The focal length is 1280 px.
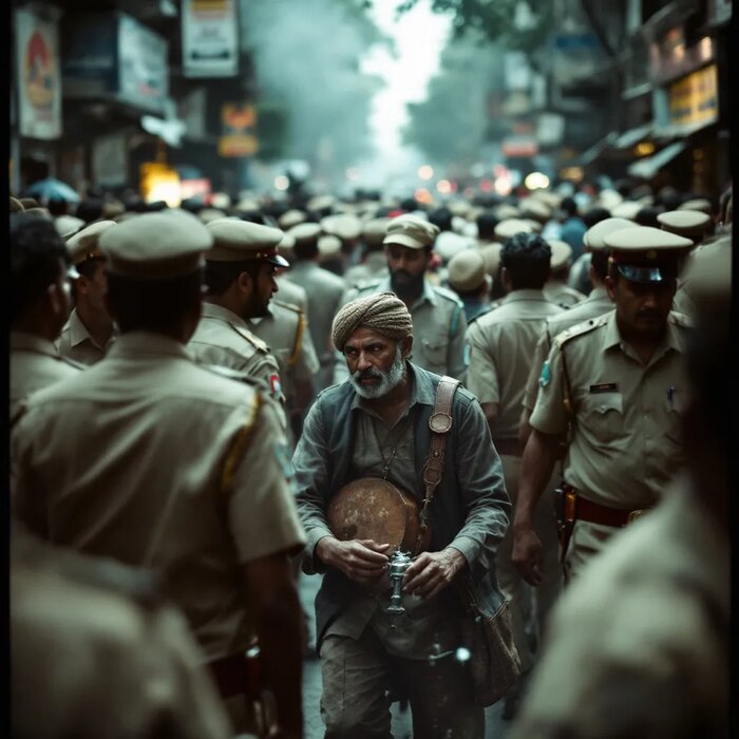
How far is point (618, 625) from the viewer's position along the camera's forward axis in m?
1.86

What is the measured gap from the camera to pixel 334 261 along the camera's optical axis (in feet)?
43.0

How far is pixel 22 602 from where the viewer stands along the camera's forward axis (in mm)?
1918

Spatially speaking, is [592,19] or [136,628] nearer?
[136,628]

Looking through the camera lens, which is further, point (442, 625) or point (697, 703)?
point (442, 625)

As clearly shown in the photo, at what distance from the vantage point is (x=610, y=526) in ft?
16.8

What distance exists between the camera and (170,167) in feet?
131

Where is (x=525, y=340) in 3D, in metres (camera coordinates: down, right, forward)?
(-0.16, 0.88, 7.19)

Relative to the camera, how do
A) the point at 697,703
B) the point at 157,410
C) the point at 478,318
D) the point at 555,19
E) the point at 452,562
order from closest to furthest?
the point at 697,703 → the point at 157,410 → the point at 452,562 → the point at 478,318 → the point at 555,19

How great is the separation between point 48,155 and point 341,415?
21.8 meters

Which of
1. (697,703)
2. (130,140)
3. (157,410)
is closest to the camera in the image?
(697,703)

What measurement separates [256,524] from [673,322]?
2.74 metres

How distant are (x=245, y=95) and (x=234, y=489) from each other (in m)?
53.1

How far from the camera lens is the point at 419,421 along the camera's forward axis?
4730 mm

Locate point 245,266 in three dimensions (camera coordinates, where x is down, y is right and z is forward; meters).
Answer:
(-0.43, -0.52, 5.30)

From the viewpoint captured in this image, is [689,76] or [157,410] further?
[689,76]

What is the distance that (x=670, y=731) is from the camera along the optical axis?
1799mm

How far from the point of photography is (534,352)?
7.13 metres

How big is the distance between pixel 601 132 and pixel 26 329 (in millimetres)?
41729

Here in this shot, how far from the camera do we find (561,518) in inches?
216

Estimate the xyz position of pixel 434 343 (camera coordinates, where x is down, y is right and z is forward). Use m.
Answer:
(-0.16, 0.40, 7.87)

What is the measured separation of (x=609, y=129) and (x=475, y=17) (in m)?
18.1

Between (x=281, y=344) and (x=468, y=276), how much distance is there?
6.23ft
